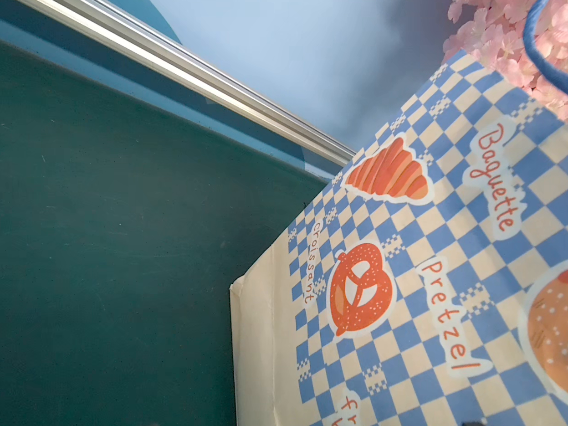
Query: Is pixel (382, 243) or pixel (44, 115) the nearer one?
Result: pixel (382, 243)
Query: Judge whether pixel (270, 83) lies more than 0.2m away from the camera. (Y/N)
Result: Y
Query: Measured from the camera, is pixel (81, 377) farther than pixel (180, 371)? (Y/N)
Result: N
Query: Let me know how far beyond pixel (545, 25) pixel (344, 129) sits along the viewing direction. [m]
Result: 0.308m
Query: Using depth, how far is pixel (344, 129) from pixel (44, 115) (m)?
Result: 0.444m
